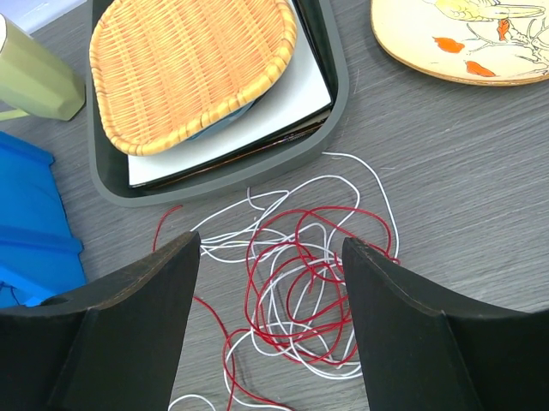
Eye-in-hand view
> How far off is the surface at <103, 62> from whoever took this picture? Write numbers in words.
thirteen inches
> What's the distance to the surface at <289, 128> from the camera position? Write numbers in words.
twelve inches
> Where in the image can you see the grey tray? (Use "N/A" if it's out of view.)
<223, 181>
